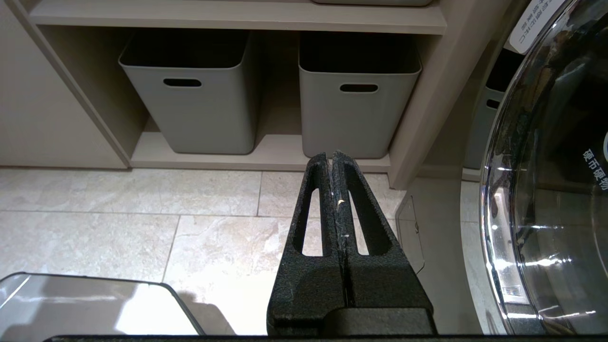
Input: Is the point at <161, 245> farther from the camera than the point at <441, 246>, or is it the other way around?
Output: the point at <161, 245>
Input: If you stretched a string from the point at <270, 187> straight to the point at <51, 34>, how long would it be in cm?
Output: roughly 55.4 cm
Input: How much further away from here is the point at <270, 187> than the point at <175, 298> in cm?
Output: roughly 38.9 cm
Input: What distance separates the point at <51, 34> from the camera in cm?
Output: roughly 55.7 cm
